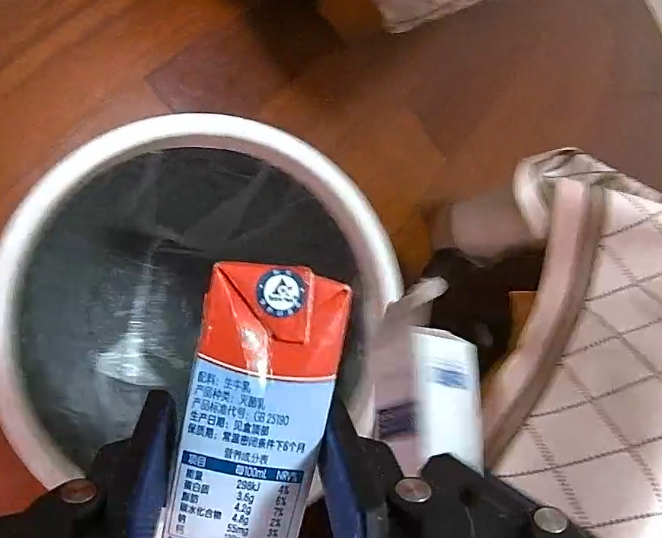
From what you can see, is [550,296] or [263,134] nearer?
[263,134]

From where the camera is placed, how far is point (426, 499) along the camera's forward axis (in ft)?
0.241

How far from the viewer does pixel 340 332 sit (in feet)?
0.327

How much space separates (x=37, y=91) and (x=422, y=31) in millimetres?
598

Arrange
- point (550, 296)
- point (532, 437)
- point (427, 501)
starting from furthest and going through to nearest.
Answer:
point (550, 296) > point (532, 437) > point (427, 501)

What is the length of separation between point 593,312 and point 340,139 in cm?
38.2

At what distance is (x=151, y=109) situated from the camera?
1.566ft

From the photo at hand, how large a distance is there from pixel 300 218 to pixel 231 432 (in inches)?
9.12

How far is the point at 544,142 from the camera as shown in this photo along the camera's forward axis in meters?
0.884

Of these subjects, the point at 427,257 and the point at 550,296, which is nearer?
the point at 550,296

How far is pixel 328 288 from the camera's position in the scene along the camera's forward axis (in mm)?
101

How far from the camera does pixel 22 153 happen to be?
1.314 feet

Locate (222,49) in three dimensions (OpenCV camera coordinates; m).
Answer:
(-0.124, -0.274, 0.523)

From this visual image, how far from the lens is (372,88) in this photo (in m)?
0.641

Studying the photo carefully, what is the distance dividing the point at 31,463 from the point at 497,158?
31.75 inches

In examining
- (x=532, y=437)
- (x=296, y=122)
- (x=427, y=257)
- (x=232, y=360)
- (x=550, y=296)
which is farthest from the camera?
(x=427, y=257)

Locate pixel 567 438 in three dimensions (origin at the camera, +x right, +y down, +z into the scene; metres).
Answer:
(0.190, 0.127, 0.316)

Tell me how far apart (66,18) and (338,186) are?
41.2cm

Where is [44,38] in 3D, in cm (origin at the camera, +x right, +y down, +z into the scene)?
(-31.0, -26.9, 40.9)

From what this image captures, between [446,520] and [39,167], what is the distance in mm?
493

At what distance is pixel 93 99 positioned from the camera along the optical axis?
44.2 centimetres

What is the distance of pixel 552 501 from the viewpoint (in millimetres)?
280

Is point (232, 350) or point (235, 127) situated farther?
point (235, 127)
